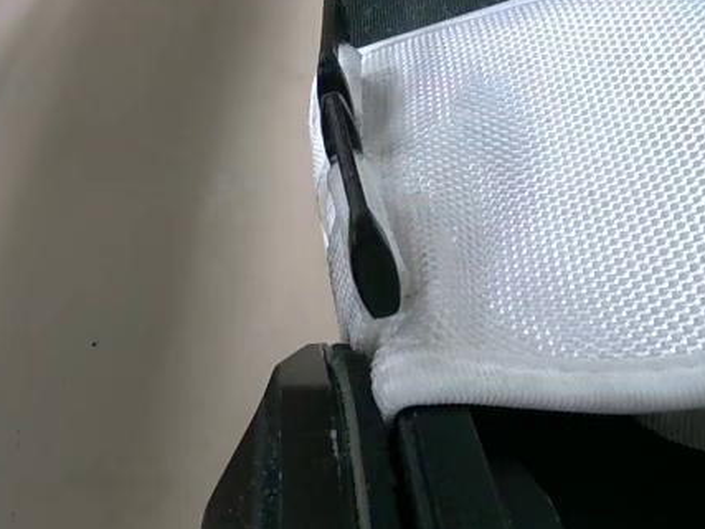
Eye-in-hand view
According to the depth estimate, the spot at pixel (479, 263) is 9 cm from the camera.
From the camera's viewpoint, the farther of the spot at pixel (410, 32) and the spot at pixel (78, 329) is the spot at pixel (78, 329).
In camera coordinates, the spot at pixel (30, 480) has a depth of 14 cm.
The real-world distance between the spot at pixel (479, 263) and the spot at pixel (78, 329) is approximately 12 cm.
